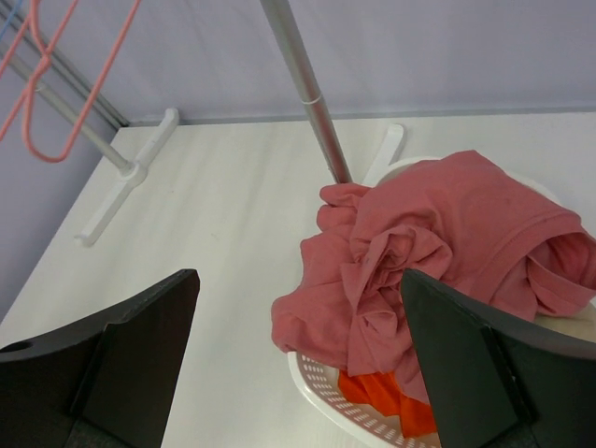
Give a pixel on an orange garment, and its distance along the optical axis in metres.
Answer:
(387, 397), 0.413 metres

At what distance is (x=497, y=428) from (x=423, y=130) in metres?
0.63

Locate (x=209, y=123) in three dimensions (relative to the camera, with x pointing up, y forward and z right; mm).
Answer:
(229, 841, -202)

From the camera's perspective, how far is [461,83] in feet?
1.99

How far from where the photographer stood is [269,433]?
46.7 centimetres

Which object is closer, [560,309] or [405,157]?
[560,309]

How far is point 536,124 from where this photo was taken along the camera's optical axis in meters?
0.58

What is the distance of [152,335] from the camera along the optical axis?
0.343ft

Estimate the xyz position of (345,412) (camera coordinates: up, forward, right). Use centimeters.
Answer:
(-20.1, 38.5, 5.0)

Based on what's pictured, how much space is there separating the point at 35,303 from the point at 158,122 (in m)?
0.48

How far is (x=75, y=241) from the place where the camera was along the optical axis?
30.24 inches

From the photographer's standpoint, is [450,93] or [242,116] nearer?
[450,93]

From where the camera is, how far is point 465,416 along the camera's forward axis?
9.1 centimetres

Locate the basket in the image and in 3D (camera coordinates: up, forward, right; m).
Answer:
(327, 392), at (-0.197, 0.424, 0.034)

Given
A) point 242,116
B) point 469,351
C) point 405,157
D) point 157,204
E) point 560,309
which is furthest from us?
point 242,116

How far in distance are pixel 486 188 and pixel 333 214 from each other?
0.580 feet

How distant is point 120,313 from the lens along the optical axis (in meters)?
0.10

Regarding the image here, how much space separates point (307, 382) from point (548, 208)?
302mm

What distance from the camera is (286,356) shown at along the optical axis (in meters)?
0.51
